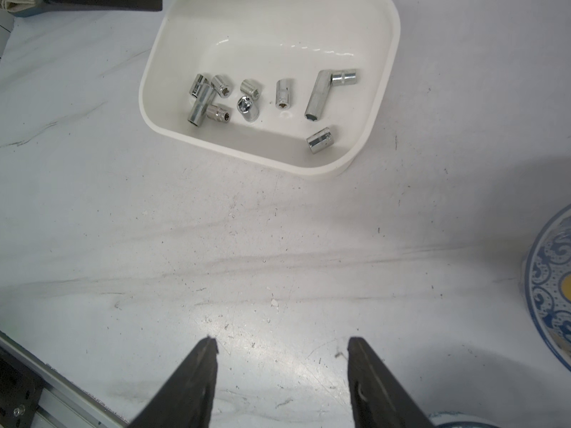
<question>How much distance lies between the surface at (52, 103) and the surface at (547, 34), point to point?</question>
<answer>65 centimeters</answer>
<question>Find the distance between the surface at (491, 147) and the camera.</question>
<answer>22 centimeters</answer>
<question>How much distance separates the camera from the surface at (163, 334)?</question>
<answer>28 centimeters</answer>
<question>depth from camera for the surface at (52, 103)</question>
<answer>39 centimeters</answer>
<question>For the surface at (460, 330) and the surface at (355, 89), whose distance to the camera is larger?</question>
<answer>the surface at (355, 89)</answer>
